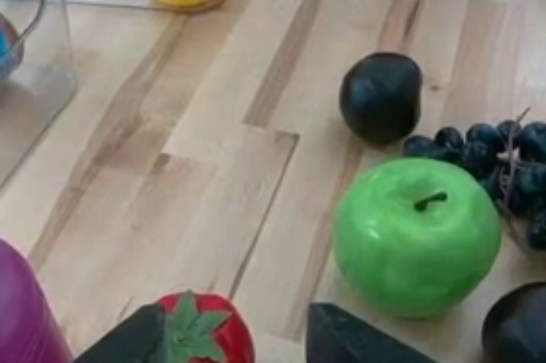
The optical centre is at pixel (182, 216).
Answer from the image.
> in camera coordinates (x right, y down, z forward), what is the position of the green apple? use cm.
(11.2, 0.1, 30.1)
